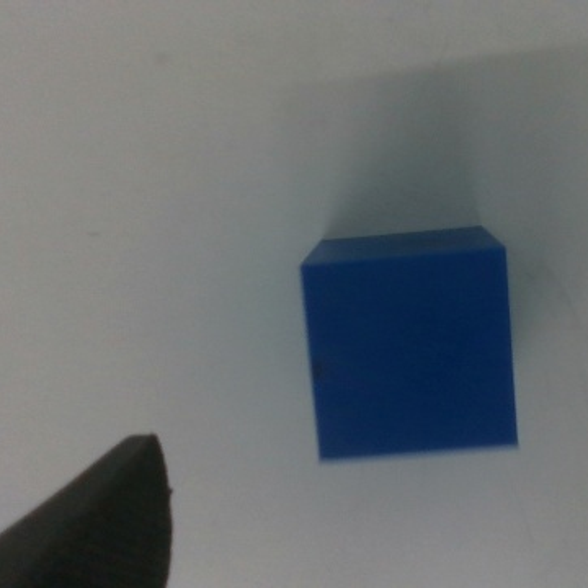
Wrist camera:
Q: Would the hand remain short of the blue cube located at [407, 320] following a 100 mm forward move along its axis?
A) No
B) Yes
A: A
